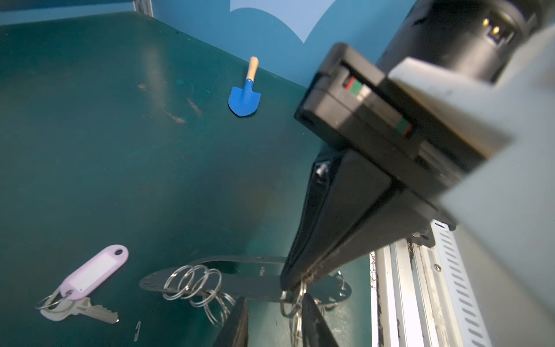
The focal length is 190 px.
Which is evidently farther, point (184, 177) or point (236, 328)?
point (184, 177)

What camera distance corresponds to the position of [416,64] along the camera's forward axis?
0.07 m

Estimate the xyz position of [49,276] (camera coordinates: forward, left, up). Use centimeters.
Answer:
(15.8, 18.3, -6.2)

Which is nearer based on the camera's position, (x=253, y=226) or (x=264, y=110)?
(x=253, y=226)

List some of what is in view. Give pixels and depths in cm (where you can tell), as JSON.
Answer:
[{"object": "keyring", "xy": [255, 286]}, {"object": "split ring", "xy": [301, 289]}, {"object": "key", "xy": [80, 310], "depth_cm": 15.0}, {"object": "green mat", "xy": [120, 165], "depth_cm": 23.6}]

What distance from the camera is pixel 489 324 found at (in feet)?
0.80

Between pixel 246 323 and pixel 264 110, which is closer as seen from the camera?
pixel 246 323

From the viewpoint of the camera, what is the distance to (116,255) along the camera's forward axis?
0.18m

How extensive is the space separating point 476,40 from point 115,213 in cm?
28.2

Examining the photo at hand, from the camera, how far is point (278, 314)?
0.609 ft

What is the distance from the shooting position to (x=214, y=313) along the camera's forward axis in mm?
172

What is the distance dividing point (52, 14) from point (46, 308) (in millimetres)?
558

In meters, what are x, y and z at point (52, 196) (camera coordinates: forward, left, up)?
(0.195, 0.221, -0.002)

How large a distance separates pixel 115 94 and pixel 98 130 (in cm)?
8.7

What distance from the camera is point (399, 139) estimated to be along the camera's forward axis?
7.6 centimetres

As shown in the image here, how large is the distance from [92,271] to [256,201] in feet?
0.55

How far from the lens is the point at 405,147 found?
7.6 centimetres

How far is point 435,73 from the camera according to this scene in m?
0.06
